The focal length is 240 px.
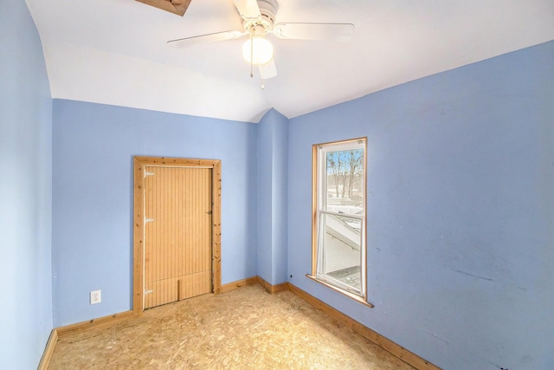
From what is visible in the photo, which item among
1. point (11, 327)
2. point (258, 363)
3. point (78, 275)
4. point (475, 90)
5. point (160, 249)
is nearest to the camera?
point (11, 327)

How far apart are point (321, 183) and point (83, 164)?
2.62 meters

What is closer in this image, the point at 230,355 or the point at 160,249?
the point at 230,355

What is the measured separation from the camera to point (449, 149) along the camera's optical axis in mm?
1852

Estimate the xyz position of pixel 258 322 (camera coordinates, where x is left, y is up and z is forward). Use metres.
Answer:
(0.20, -1.51, 2.67)

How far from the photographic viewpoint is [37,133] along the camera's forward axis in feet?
6.23

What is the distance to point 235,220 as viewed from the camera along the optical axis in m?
3.49

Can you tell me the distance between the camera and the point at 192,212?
3186 mm

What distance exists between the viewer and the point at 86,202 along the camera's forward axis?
253 cm

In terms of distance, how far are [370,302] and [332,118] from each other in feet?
6.50

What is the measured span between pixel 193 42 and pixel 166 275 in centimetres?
264

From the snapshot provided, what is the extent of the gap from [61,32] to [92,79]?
0.50 meters

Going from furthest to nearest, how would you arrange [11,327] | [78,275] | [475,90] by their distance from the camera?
[78,275]
[475,90]
[11,327]

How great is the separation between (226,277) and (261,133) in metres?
2.11

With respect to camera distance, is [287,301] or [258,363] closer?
[258,363]

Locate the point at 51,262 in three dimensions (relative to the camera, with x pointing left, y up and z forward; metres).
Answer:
(2.20, -0.75, 2.38)

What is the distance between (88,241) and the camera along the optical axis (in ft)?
8.36

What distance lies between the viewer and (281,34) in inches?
58.9

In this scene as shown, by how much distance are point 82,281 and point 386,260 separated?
10.0 feet

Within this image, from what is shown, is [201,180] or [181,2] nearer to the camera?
[181,2]

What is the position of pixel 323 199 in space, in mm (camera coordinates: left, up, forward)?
(-581, -184, 3062)

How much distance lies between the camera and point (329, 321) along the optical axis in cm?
269

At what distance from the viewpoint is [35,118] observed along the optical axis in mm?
1817
